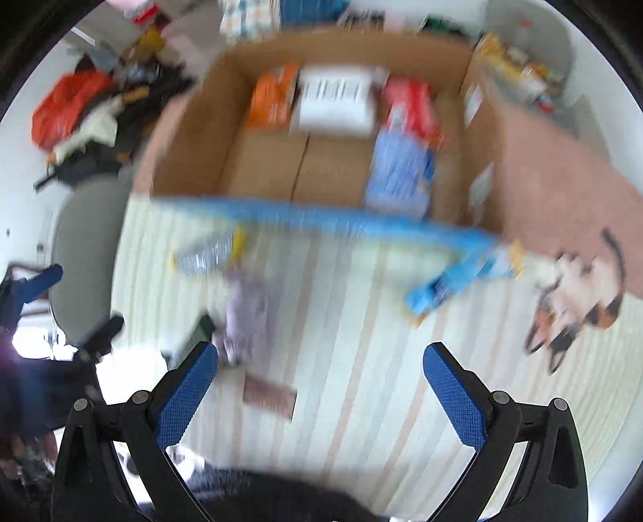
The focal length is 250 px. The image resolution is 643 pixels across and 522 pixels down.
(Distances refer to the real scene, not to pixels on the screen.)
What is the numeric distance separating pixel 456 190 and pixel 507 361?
9.00 inches

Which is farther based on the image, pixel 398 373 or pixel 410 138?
pixel 398 373

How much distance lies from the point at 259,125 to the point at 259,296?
0.793ft

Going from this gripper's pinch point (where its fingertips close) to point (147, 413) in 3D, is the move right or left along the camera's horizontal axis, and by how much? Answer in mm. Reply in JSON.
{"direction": "left", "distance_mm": 56}

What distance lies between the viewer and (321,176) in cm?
29.3

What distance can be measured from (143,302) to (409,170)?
18.08 inches

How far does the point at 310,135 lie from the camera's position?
30.1cm

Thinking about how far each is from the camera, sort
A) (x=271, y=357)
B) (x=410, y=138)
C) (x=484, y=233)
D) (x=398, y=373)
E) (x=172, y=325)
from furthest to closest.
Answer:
(x=172, y=325) → (x=271, y=357) → (x=398, y=373) → (x=410, y=138) → (x=484, y=233)

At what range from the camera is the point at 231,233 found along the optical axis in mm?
291

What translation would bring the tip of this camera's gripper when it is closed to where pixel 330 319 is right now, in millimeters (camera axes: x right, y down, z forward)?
(11, 20, 160)

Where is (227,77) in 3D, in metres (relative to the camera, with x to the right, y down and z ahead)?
(-0.135, -0.283, 0.259)

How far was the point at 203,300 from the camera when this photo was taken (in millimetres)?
330

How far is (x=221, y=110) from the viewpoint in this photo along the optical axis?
0.913 feet

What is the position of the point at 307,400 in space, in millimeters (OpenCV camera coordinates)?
(-16, 166, 290)

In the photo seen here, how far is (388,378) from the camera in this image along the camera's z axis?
0.887 ft

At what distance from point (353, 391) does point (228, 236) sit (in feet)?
0.809

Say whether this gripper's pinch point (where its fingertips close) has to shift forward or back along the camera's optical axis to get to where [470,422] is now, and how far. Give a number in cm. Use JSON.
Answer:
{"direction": "back", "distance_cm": 7.0}

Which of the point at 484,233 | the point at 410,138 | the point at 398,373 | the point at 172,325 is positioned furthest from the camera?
the point at 172,325

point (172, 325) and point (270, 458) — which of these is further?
point (172, 325)

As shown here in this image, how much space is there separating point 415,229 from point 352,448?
29.3cm

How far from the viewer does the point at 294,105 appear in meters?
0.283

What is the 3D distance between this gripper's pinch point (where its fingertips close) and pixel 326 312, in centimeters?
16.2

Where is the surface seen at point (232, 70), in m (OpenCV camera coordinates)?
(-0.130, -0.301, 0.262)

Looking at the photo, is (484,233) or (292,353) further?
(292,353)

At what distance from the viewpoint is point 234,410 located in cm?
31.3

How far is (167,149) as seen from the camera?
0.220 meters

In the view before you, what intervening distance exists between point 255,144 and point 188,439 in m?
0.517
